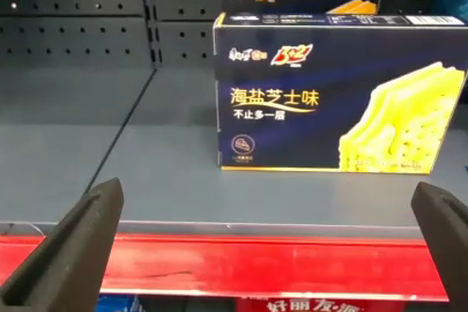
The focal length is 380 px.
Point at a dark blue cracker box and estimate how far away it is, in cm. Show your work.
Pixel: (347, 95)
Edge pixels: (215, 84), (461, 91)
Apparent size = sqrt((461 - 215)^2 + (91 - 84)^2) = 246 px
Physical size ≈ 16.0 cm
Distance from the camera = focal length * physical size / apparent size = 380 * 16.0 / 246 = 24.7 cm
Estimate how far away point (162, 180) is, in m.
0.283
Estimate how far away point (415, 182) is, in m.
0.278
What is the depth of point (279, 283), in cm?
24.6
